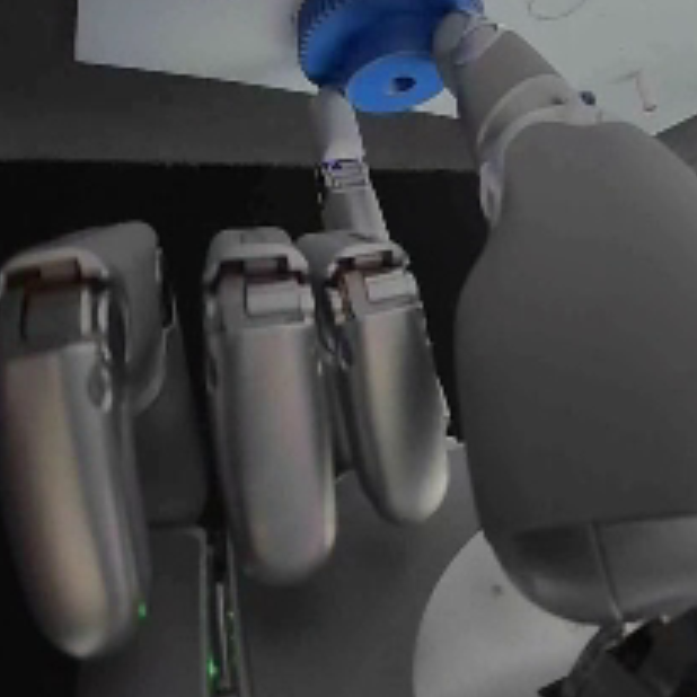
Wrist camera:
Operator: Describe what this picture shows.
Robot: A grey robotic hand with several jointed fingers is holding a toothed, round part at its fingertips, above a pale surface.
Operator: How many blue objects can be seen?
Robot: There is one blue object.
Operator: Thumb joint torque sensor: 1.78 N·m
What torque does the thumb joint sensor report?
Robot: The thumb joint sensor reports 1.78 N·m.
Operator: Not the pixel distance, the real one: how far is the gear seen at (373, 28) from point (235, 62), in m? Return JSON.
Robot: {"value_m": 0.05}
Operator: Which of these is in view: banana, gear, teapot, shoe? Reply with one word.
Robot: Gear
